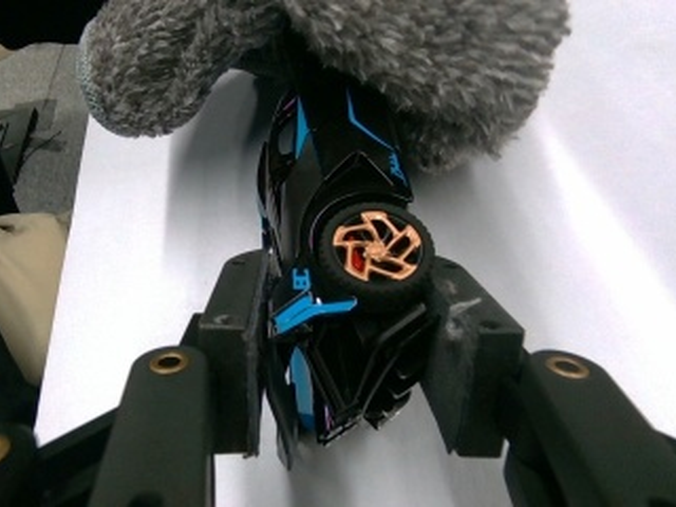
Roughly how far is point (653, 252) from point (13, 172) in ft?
4.203

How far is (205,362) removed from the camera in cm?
6.0

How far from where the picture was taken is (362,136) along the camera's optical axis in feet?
0.325

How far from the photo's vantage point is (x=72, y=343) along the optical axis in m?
0.142

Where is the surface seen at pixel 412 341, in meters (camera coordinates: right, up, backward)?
(0.012, -0.015, -0.078)

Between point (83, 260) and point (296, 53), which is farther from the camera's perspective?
point (83, 260)

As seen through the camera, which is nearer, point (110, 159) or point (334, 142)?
point (334, 142)

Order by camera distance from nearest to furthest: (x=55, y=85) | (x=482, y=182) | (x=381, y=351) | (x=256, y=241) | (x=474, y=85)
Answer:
(x=381, y=351) < (x=474, y=85) < (x=256, y=241) < (x=482, y=182) < (x=55, y=85)

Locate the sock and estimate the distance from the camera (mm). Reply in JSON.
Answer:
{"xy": [322, 53], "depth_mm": 106}

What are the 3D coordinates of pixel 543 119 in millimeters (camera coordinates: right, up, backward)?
(92, 60, -215)

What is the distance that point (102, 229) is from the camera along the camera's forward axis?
0.170 m

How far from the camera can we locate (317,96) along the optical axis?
0.106 m

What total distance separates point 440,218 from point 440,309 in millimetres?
109

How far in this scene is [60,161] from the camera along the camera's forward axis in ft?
3.628

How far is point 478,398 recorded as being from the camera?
0.220ft

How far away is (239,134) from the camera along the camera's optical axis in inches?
8.03

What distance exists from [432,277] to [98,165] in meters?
0.167
